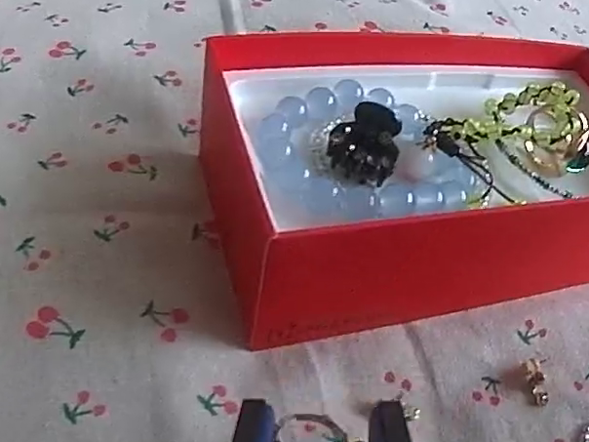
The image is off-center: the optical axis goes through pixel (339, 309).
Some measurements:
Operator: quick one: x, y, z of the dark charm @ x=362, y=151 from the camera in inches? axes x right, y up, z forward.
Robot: (0.6, 1.5, 7.4)
